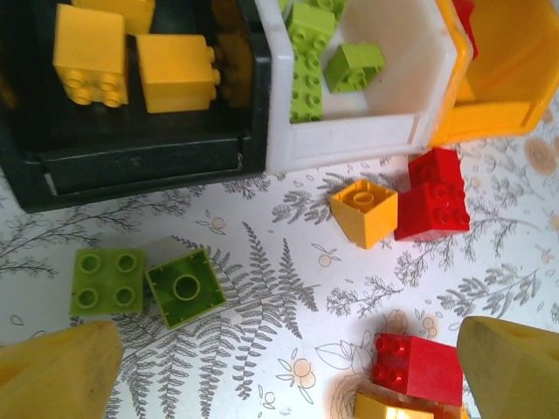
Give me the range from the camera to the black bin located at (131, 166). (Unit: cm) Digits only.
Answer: 16.4
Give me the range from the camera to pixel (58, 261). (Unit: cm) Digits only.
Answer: 17.7
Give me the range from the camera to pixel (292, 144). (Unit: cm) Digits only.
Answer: 19.2
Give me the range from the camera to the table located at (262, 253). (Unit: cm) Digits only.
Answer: 21.3
